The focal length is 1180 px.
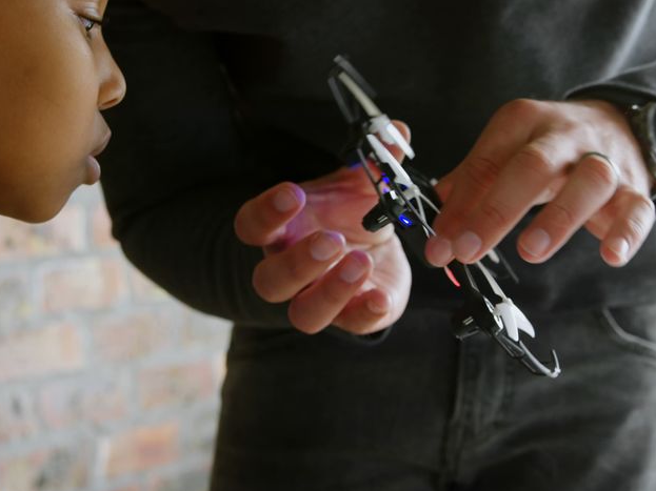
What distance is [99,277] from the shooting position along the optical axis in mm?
2119

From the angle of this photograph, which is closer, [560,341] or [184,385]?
[560,341]

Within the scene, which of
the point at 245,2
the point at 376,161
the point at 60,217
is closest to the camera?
the point at 376,161

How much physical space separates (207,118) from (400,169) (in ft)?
1.34

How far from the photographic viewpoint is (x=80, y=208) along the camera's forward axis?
82.2 inches

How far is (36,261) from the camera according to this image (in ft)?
6.62

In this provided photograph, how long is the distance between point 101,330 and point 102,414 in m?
0.16

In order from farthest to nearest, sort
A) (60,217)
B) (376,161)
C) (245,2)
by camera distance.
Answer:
(60,217)
(245,2)
(376,161)

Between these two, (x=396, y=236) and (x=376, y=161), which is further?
(x=396, y=236)

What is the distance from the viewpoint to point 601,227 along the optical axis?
2.36ft

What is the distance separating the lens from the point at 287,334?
1.03 m

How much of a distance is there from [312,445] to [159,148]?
29cm

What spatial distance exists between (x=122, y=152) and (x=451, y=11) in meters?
0.32

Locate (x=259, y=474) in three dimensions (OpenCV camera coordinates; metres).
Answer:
(-0.06, 0.20, 1.04)

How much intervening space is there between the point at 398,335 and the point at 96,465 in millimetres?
1299

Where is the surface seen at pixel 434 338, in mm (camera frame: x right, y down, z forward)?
(89, 78, 992)

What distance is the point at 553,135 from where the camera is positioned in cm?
69

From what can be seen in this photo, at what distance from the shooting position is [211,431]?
7.72 feet

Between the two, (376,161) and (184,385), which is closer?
(376,161)

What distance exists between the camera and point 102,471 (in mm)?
2176

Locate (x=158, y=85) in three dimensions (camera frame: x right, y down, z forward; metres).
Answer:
(-0.15, -0.14, 1.02)

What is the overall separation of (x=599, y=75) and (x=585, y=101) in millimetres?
231

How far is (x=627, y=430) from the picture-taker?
999 mm
